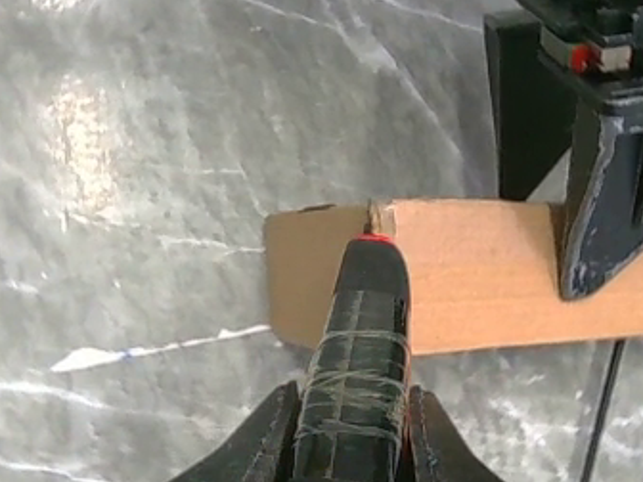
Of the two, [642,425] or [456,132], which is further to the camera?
[642,425]

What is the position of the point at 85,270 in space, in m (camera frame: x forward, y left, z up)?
(0.293, 0.089, -0.012)

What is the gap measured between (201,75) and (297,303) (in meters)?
0.101

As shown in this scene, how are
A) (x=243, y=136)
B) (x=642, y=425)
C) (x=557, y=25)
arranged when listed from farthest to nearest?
(x=642, y=425) > (x=243, y=136) > (x=557, y=25)

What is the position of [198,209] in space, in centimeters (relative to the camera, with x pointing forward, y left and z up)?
(31.3, 5.0, 1.2)

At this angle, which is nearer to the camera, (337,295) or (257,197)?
(337,295)

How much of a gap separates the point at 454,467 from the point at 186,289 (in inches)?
8.83

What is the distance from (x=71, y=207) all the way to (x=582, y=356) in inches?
10.60

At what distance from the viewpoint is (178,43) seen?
0.314 meters

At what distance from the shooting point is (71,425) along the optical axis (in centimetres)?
28.7

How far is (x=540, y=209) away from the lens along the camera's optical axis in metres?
0.263

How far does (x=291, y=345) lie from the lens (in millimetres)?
326

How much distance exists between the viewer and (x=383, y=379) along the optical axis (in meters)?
0.135

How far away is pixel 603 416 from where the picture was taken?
383 millimetres

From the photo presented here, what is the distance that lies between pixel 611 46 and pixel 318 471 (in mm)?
171

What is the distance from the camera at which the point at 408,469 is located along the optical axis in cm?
12.3

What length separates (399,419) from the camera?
0.129m

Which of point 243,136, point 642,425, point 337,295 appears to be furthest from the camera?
point 642,425

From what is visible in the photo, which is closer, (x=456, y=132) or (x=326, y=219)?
(x=326, y=219)

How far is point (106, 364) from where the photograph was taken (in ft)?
0.965

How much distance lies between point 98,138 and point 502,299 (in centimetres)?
16.4

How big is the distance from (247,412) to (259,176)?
0.326 feet

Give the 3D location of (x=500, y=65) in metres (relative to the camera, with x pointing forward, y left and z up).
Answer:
(0.310, -0.073, 0.071)
